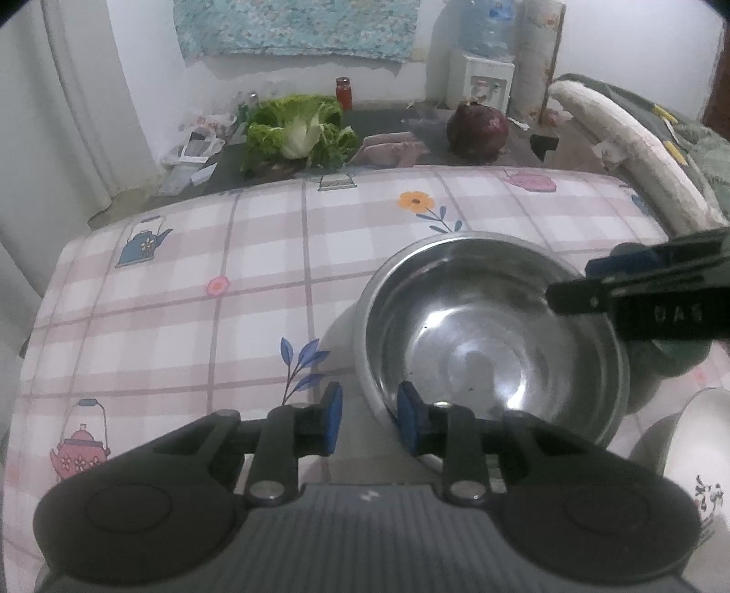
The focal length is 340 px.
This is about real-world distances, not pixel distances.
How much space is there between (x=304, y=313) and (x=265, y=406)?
0.075 m

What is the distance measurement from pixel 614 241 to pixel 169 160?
168.7 centimetres

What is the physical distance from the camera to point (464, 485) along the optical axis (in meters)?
0.061

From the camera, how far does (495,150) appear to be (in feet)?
1.458

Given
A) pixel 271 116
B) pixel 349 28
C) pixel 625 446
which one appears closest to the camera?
pixel 625 446

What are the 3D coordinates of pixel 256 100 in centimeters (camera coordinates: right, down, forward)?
(-57.5, -108.2, 144.2)

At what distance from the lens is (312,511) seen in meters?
0.054

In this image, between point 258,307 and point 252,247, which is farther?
point 252,247

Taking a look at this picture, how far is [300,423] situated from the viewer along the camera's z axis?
0.098 metres

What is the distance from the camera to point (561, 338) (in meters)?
0.194

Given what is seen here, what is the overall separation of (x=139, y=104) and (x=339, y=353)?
153.6cm

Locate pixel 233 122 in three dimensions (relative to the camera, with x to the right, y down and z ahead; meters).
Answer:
(-0.672, -0.940, 1.419)

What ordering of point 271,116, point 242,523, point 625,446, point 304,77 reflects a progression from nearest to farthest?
point 242,523 → point 625,446 → point 271,116 → point 304,77

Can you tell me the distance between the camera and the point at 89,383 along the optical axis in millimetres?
208

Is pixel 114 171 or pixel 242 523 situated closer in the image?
pixel 242 523

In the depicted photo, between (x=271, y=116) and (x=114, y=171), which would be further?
(x=114, y=171)

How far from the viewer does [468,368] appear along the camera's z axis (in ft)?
0.653

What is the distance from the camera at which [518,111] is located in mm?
1550

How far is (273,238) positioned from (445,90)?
183.8 cm

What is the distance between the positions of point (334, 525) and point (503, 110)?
199.2 cm

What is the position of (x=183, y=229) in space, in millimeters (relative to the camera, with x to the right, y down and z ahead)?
(-191, -84, 309)

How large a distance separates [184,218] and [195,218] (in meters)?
0.016

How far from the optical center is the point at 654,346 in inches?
6.45
